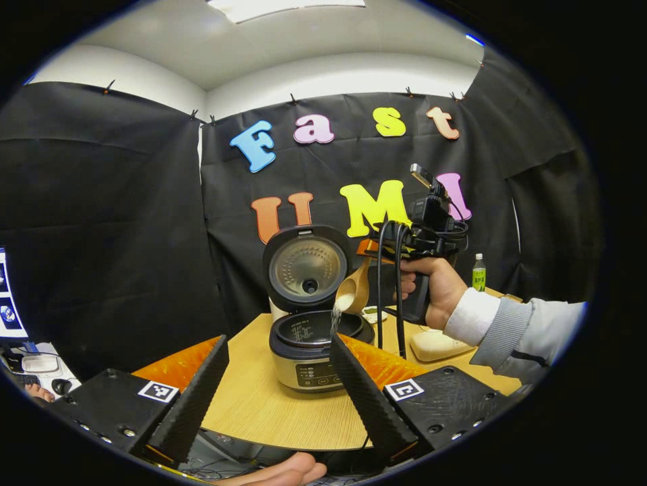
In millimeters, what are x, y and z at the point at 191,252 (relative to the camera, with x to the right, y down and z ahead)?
(-634, 50, 896)

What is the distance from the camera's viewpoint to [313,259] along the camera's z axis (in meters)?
0.519

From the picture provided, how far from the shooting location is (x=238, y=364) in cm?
48.1

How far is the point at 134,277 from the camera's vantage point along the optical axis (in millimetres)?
614

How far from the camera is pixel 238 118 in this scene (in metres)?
1.053

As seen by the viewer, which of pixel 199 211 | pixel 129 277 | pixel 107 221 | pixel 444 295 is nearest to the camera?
pixel 444 295

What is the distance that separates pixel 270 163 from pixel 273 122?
0.314 m

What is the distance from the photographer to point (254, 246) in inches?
40.94

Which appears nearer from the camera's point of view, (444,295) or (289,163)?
(444,295)

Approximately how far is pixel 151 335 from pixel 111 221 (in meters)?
0.583

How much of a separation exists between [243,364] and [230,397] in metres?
0.158

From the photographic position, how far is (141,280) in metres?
0.644

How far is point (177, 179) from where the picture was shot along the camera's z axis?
856 mm

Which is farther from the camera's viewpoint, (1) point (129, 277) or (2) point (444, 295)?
(1) point (129, 277)

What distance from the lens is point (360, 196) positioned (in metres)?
1.072

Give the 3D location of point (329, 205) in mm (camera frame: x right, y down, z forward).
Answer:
(36, -214, 1076)

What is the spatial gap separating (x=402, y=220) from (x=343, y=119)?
0.723 meters
